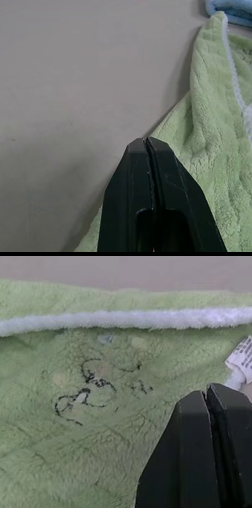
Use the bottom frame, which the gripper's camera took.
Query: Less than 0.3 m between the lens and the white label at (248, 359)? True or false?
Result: true
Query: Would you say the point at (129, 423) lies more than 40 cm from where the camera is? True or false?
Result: false
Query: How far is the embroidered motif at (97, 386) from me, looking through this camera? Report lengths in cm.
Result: 18 cm from the camera.
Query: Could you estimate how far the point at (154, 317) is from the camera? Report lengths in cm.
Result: 18 cm from the camera.
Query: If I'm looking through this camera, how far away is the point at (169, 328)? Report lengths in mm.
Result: Close to 190 mm.
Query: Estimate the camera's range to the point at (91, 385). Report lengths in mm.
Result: I'd say 183 mm.
